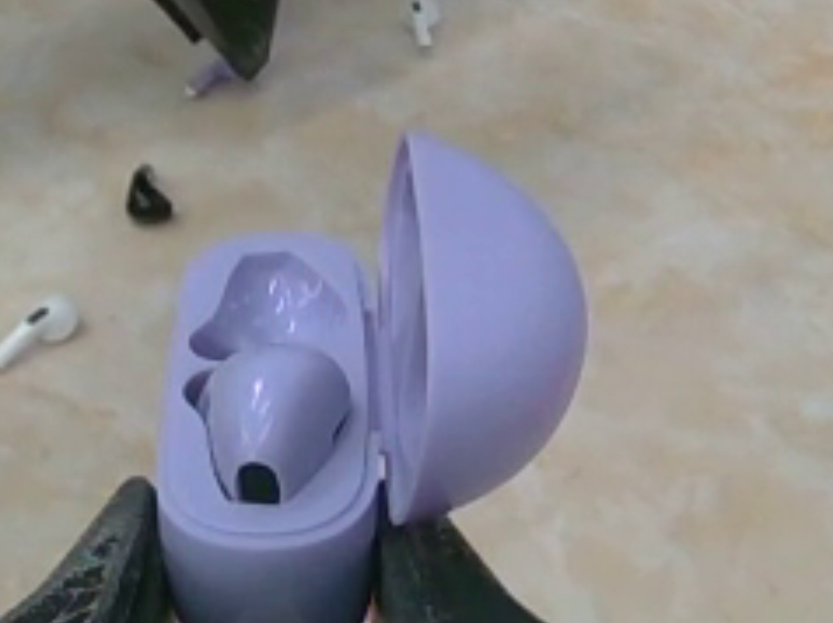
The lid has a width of 18mm.
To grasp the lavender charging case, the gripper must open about 46mm.
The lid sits 116mm from the camera.
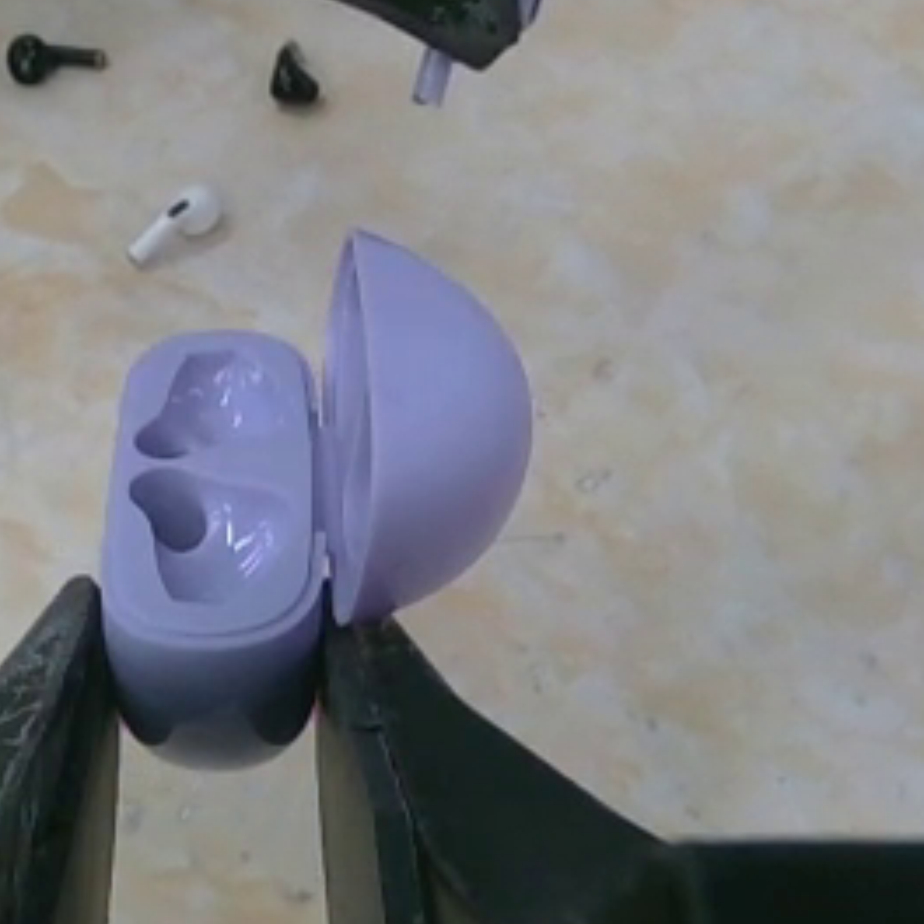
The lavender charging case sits 128mm from the camera.
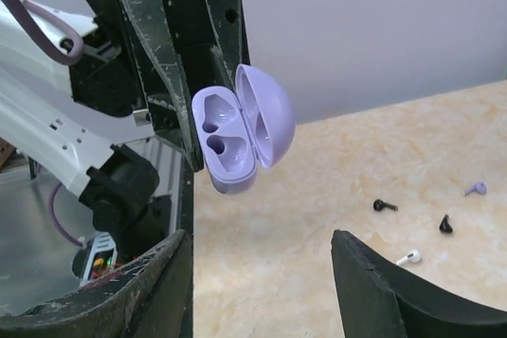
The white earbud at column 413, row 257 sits 443mm from the camera.
